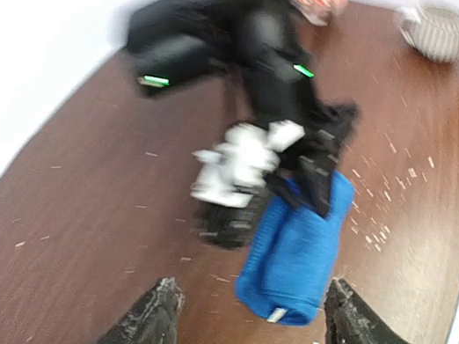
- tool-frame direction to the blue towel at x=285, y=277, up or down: down
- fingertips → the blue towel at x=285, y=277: 14 centimeters
